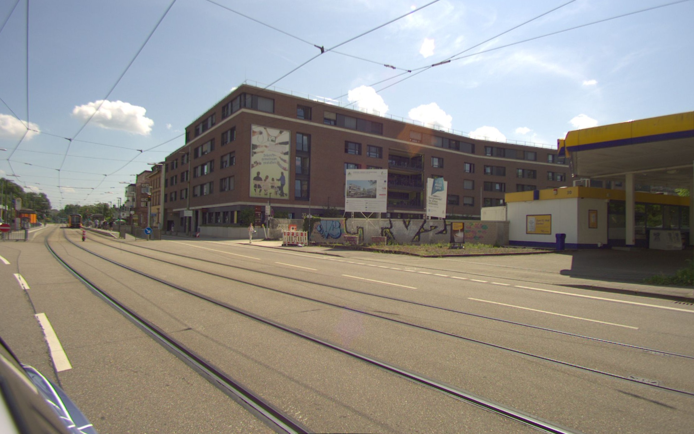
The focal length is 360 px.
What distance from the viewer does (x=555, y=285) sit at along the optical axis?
411 inches

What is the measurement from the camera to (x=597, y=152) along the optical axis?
16407 mm

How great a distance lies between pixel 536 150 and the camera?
69534 millimetres

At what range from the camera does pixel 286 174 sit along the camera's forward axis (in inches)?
1756

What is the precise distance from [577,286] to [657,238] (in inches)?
685

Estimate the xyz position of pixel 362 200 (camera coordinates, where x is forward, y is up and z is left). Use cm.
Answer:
(2580, 103, -145)

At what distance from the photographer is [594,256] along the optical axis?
1785 cm

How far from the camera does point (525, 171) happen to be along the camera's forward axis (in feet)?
225

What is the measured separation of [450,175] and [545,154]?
23.7m

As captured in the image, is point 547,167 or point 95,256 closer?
point 95,256

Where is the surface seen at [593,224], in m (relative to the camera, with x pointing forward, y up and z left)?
(20.91, -0.49, -14.61)

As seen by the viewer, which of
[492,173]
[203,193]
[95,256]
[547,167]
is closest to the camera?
[95,256]

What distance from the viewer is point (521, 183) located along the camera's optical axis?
68126 mm

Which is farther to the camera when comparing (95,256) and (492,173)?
(492,173)

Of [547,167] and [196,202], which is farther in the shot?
[547,167]

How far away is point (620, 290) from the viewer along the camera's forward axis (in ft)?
32.1

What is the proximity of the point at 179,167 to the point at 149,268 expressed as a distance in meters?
57.0

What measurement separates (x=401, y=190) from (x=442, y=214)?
1621 centimetres

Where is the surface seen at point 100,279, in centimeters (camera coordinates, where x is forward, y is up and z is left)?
(909, -156, 608)

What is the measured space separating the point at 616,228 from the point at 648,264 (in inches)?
289

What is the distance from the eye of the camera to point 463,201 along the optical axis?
6254 cm

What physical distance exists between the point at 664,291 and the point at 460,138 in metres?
56.3

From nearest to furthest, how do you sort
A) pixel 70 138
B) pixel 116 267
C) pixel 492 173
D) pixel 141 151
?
1. pixel 116 267
2. pixel 70 138
3. pixel 141 151
4. pixel 492 173
